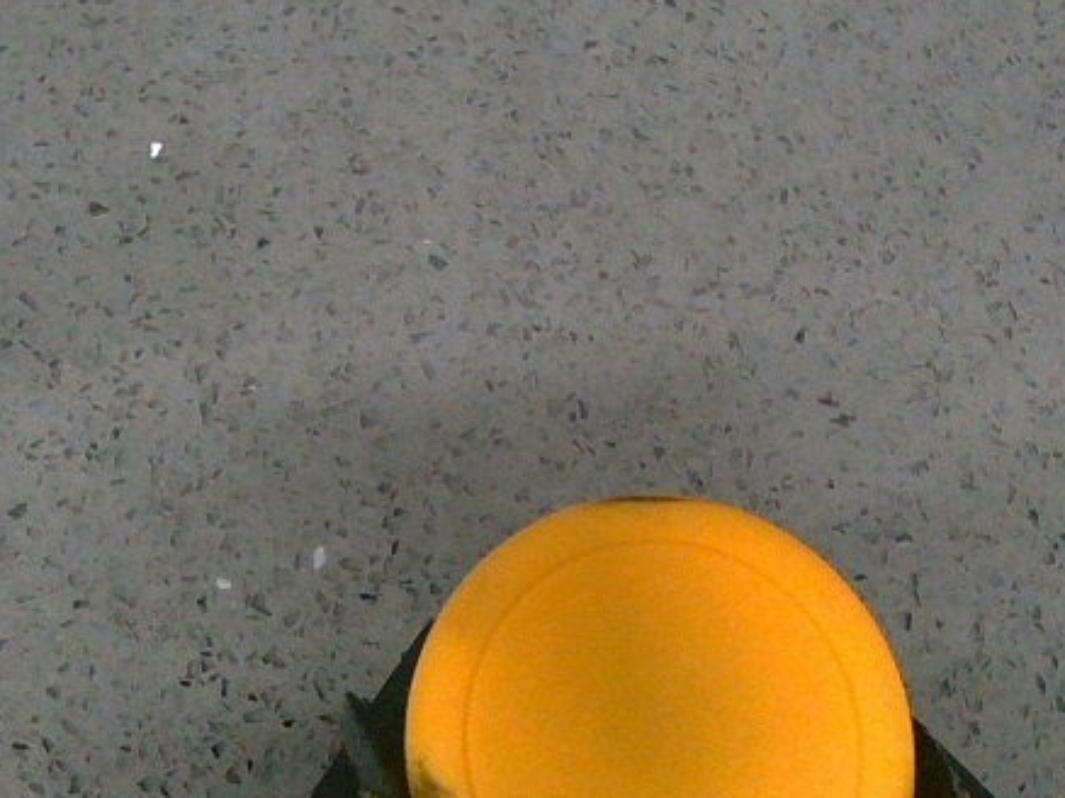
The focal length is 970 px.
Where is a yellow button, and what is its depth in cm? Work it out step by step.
Pixel: (660, 728)
Edges: (407, 750), (910, 750)
Size in the image = 910 - 407 = 503 px
Real size ≈ 3.8 cm
Depth = focal length · real size / size in the image = 970 · 3.8 / 503 = 7.3 cm
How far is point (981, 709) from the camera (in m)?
0.156
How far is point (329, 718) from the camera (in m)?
0.146
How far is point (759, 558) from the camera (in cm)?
7.7
